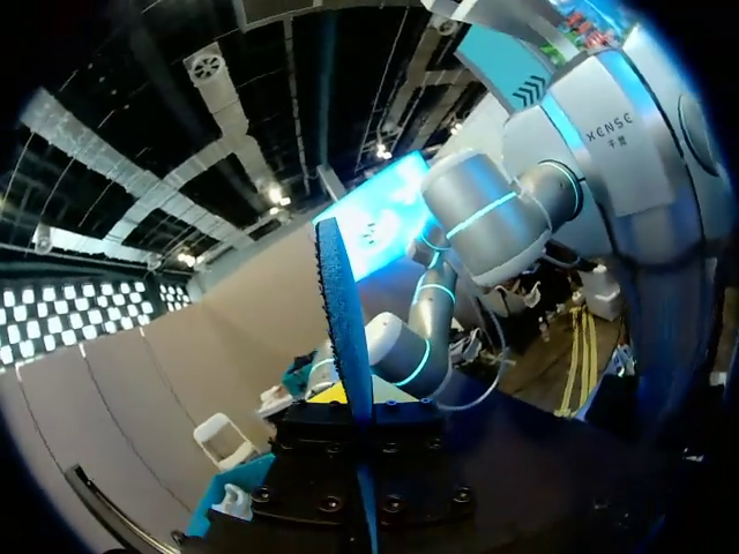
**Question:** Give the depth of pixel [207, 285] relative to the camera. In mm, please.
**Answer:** approx. 7816 mm

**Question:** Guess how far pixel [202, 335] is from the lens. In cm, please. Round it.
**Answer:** approx. 213 cm

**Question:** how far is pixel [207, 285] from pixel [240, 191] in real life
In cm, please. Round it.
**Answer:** approx. 408 cm

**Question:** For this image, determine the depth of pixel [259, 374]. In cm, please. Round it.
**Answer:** approx. 229 cm

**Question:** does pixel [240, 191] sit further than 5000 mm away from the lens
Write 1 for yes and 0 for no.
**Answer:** 1

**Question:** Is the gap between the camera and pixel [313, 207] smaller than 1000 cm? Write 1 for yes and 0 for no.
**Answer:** 1

